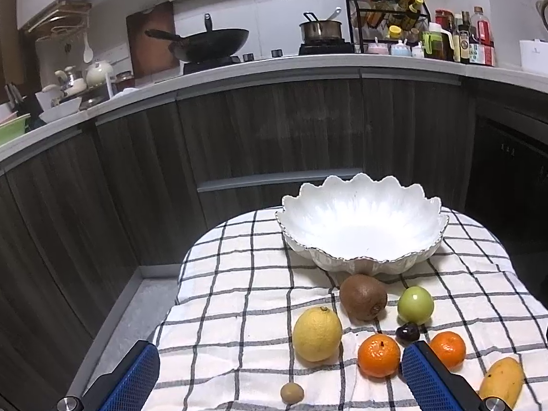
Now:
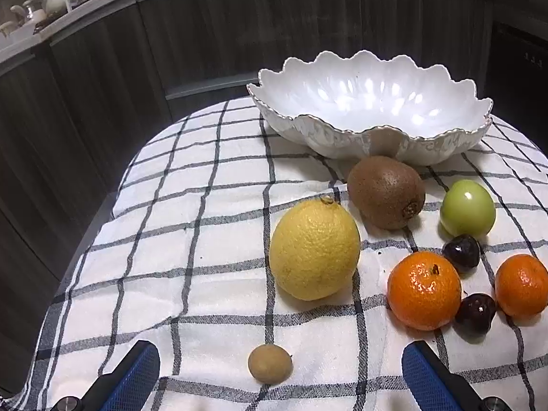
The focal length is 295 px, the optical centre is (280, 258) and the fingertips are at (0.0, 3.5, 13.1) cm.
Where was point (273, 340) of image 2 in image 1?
[293, 381]
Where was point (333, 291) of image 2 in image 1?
[327, 356]
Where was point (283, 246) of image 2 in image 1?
[300, 332]
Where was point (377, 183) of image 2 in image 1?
[355, 293]
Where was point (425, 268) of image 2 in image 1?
[376, 343]
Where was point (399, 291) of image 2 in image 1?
[362, 355]
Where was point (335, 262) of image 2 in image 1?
[327, 340]
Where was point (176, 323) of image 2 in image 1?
[237, 372]
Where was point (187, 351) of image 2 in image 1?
[243, 388]
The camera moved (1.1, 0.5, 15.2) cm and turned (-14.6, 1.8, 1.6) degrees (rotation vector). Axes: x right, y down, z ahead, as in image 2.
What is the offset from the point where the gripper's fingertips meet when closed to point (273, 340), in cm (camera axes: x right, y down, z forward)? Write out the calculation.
Same point in image 1: (293, 381)
Lens distortion: too large to triangulate
Depth by eye: about 17.3 cm
Right of the camera = (x - centre x) * depth / focal length = (273 - 280) * 17.3 / 295 = -0.4 cm
Down from the camera = (y - centre y) * depth / focal length = (340 - 258) * 17.3 / 295 = 4.8 cm
Offset = (right, down, depth) - fingertips = (-0.4, 4.8, 17.3) - (0.0, 3.5, 13.1) = (-0.4, 1.3, 4.2) cm
Between the fingers? no
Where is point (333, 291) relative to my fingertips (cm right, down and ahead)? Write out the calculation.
Same point in image 1: (327, 356)
Lens distortion: too large to triangulate
Depth by eye: about 17.0 cm
Right of the camera = (x - centre x) * depth / focal length = (333 - 280) * 17.0 / 295 = 3.1 cm
Down from the camera = (y - centre y) * depth / focal length = (291 - 258) * 17.0 / 295 = 1.9 cm
Offset = (right, down, depth) - fingertips = (3.1, 1.9, 17.0) - (0.0, 3.5, 13.1) = (3.1, -1.6, 3.9) cm
Between the fingers? no
